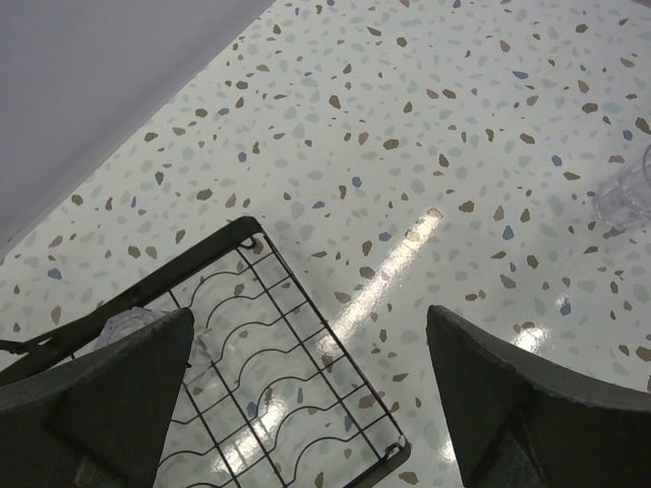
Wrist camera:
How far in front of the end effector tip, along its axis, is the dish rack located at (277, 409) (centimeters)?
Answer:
7.2 centimeters
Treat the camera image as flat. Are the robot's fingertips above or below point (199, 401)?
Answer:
Above
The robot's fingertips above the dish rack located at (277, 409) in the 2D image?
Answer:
Yes
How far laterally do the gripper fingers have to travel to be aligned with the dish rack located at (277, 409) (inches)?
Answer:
Left by 2.0 inches
